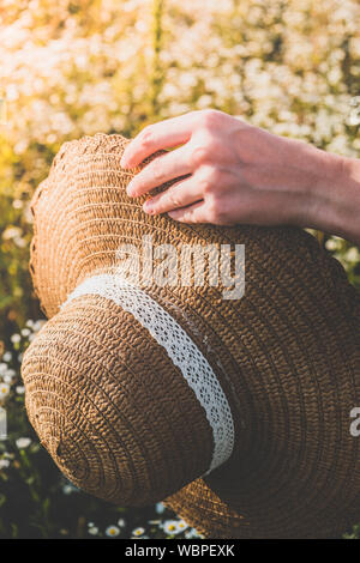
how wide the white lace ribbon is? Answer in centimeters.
2.2
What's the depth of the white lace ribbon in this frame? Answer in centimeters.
72.3
